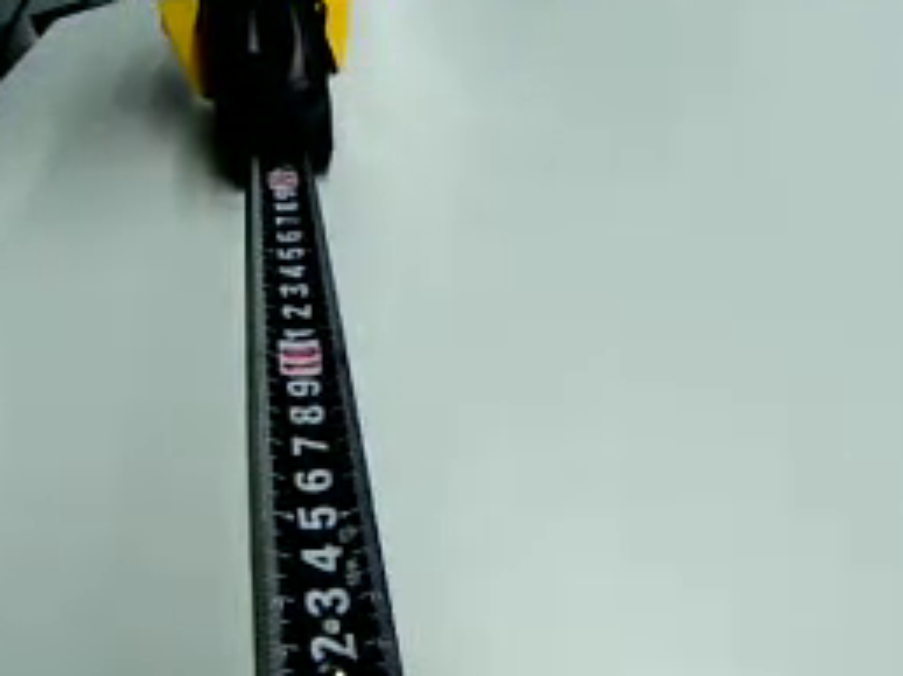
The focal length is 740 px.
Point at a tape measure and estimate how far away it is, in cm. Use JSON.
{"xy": [327, 653], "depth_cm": 13.1}
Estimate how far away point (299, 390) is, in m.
0.185
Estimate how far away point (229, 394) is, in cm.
20.0
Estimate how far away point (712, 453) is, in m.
0.166
